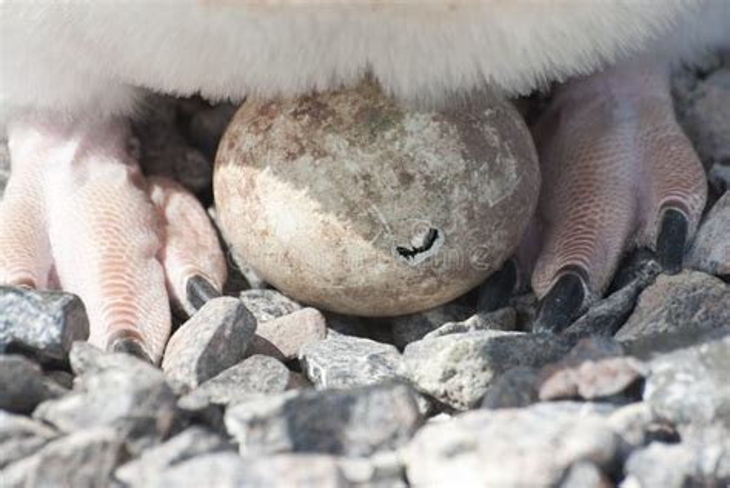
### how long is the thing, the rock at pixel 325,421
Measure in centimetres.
around 3.3 cm

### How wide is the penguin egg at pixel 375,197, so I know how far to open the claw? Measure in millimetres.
Around 47 mm across.

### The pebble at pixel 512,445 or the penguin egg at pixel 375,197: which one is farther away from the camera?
The penguin egg lies farther out.

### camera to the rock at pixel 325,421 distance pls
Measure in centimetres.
I'd estimate 32.4 cm.

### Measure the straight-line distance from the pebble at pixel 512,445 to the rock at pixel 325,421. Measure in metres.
It's about 0.034 m.

